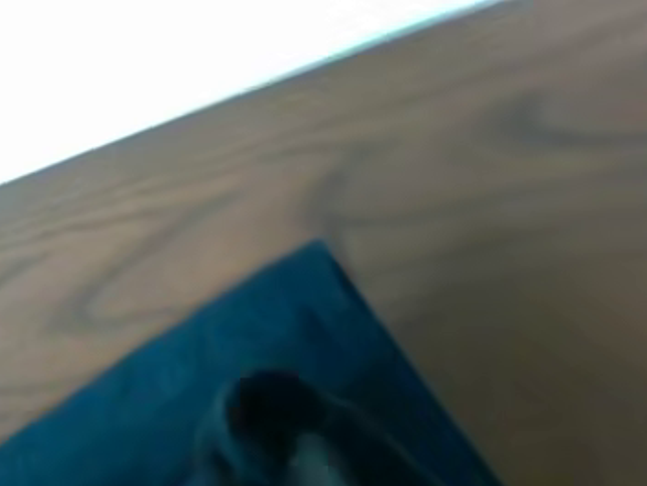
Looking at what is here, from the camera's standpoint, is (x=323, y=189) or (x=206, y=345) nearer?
(x=206, y=345)

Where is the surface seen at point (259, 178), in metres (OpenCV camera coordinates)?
(-0.033, -0.033, 0.305)

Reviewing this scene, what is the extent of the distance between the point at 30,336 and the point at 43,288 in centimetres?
2.7

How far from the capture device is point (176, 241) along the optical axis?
0.299m

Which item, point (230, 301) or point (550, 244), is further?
point (230, 301)

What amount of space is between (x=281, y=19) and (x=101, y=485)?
0.755 ft

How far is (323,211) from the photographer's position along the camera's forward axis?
0.286m

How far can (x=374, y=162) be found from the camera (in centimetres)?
29.2

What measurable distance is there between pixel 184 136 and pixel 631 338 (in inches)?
9.39

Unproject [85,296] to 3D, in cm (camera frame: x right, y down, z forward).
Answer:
(-12.4, 2.8, 29.7)

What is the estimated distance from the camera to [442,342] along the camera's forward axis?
0.241m

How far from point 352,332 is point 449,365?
1.60 inches

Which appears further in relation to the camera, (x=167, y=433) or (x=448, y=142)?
(x=448, y=142)

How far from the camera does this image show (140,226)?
12.22 inches

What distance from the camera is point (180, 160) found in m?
0.326

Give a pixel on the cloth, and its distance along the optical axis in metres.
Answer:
[142,470], 0.238 metres

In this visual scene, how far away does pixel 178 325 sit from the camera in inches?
10.67

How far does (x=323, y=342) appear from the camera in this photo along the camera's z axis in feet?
0.820
